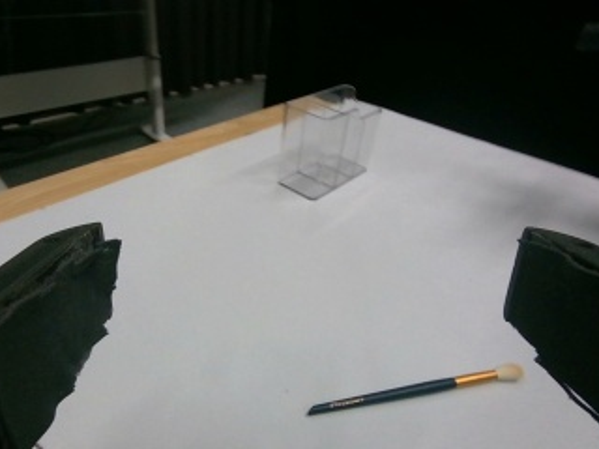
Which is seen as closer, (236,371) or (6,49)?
(236,371)

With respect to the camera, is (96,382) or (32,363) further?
(96,382)

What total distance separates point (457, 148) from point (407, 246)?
304 mm

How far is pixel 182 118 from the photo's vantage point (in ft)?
7.37

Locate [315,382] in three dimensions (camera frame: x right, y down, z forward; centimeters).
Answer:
(1.1, 11.1, 28.7)

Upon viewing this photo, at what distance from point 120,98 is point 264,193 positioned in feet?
7.02

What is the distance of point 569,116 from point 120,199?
0.85 m

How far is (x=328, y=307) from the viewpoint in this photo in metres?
0.35

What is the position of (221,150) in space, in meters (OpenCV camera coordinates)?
(-0.111, -0.105, 0.571)

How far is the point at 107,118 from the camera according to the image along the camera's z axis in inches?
83.53

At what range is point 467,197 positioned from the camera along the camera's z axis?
21.20 inches

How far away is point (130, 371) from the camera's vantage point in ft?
0.89

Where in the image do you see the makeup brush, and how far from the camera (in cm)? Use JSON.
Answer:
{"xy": [418, 388], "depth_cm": 28.9}

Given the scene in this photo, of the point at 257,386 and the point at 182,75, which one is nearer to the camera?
the point at 257,386

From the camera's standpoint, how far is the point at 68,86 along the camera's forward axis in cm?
155.6

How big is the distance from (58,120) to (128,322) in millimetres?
2151

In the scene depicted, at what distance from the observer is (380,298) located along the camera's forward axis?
1.200 ft

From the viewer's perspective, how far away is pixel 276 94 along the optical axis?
5.590ft
